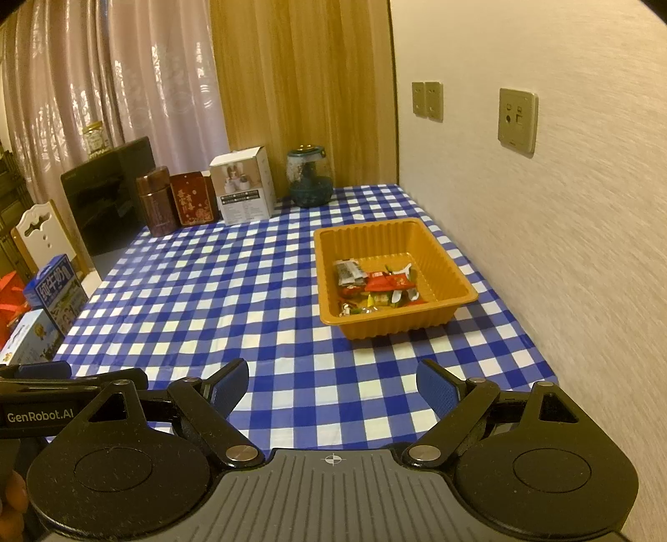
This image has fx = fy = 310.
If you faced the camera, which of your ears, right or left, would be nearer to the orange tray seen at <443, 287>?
Left
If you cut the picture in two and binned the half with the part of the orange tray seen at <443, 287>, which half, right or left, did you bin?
Right
